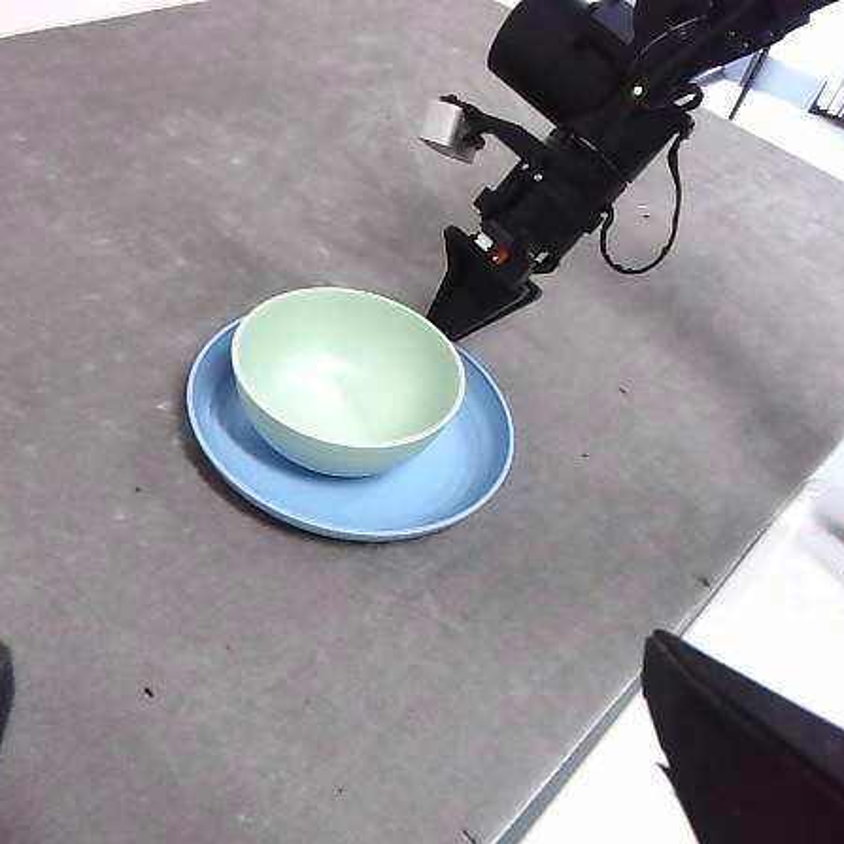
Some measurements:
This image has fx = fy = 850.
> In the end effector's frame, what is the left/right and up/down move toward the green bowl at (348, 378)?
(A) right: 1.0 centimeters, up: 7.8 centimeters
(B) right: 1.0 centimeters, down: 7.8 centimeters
B
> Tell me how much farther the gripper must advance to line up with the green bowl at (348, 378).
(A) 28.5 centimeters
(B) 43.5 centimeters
B
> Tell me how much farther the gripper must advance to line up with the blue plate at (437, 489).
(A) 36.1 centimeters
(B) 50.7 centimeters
A
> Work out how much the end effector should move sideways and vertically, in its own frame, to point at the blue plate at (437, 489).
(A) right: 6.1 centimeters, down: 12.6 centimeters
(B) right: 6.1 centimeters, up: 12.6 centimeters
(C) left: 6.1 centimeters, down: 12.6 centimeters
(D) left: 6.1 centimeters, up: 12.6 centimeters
A
